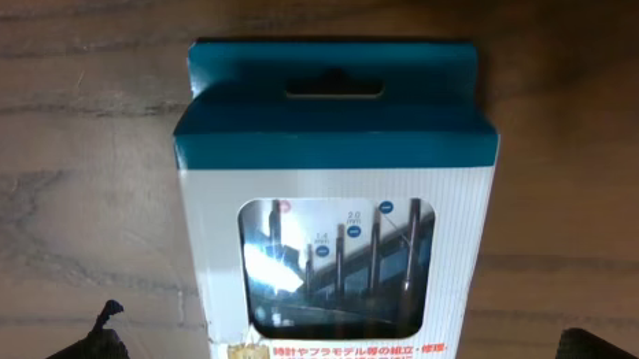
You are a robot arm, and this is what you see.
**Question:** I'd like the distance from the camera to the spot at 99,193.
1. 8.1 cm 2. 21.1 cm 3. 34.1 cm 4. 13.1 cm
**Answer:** 4. 13.1 cm

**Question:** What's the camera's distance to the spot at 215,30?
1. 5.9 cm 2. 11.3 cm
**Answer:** 2. 11.3 cm

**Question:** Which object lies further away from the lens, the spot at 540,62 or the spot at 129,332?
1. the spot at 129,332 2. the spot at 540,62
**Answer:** 1. the spot at 129,332

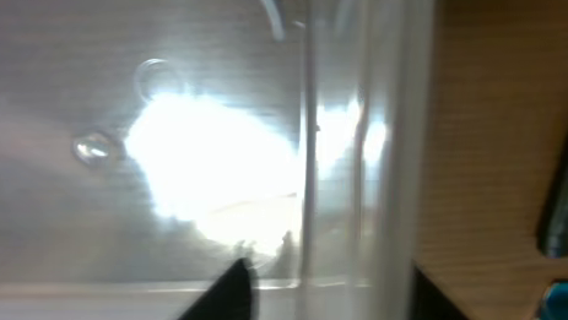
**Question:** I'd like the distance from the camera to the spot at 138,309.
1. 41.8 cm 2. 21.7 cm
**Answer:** 2. 21.7 cm

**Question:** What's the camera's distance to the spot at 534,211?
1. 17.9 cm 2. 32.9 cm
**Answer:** 1. 17.9 cm

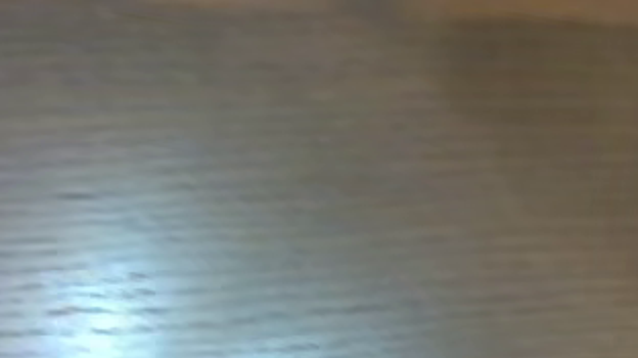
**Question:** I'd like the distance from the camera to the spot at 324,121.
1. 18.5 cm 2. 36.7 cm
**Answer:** 1. 18.5 cm

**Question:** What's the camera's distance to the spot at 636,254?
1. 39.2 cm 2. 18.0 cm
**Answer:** 2. 18.0 cm

